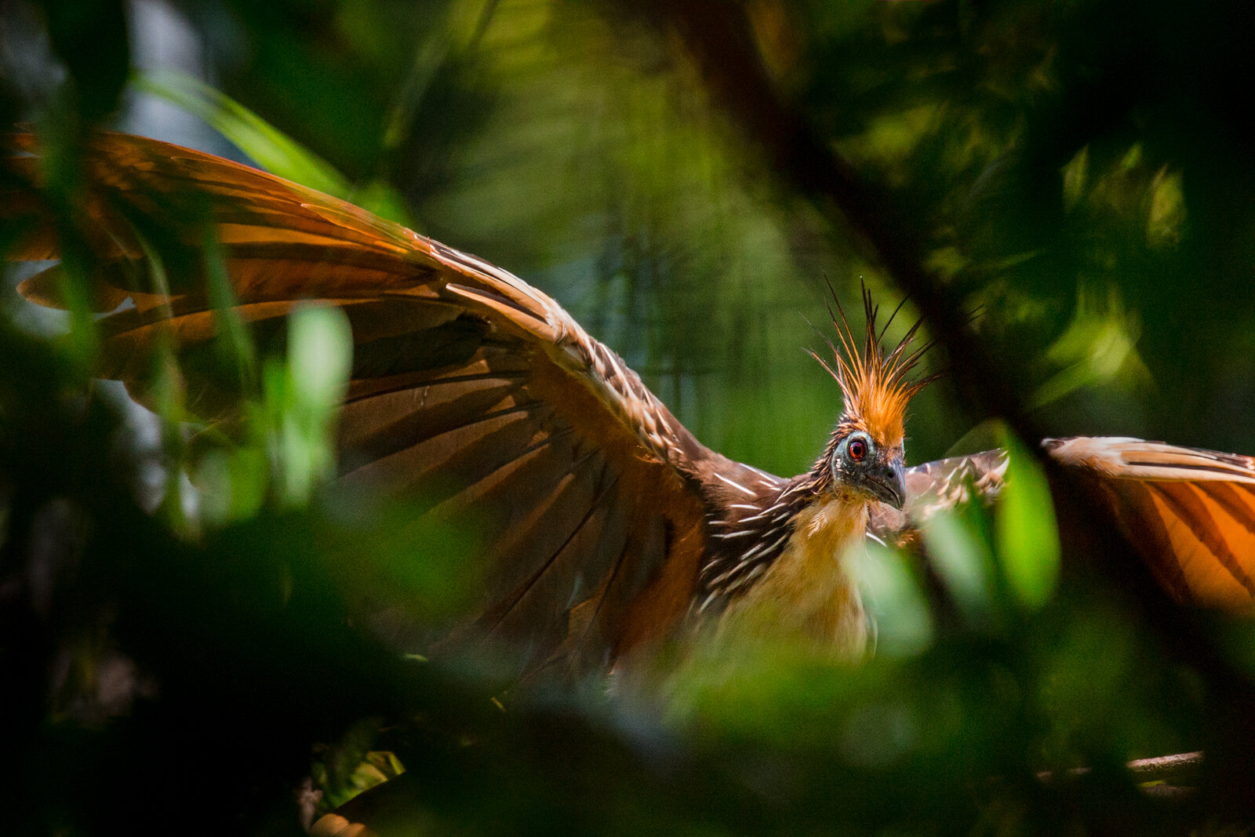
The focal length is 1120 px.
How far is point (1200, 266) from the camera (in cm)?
34.3
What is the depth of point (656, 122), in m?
0.640
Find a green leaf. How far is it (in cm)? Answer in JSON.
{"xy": [248, 131], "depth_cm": 46.6}
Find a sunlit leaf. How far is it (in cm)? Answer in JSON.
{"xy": [1027, 529], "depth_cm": 46.2}
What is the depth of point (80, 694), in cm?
30.3
